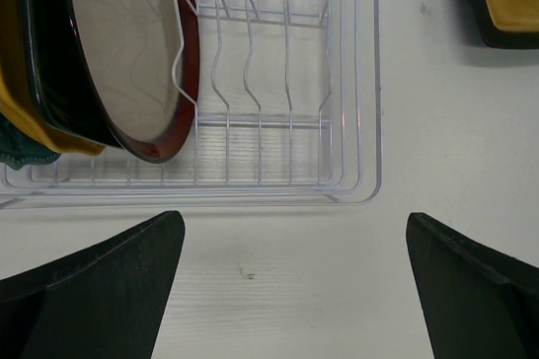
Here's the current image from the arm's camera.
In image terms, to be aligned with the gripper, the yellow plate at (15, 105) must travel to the right.
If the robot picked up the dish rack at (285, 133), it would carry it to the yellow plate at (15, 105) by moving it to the left in the frame.
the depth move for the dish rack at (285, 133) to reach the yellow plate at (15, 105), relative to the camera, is closer
